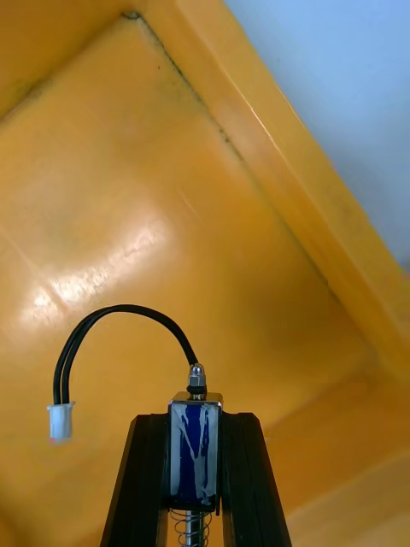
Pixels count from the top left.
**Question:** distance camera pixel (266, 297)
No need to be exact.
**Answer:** Approx. 220 mm.

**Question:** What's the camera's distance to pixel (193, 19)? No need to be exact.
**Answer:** Approx. 137 mm.

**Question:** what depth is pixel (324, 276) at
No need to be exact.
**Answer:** Approx. 215 mm.

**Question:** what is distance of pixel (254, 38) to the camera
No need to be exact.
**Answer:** Approx. 200 mm.

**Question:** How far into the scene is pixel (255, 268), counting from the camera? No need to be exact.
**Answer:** Approx. 218 mm.

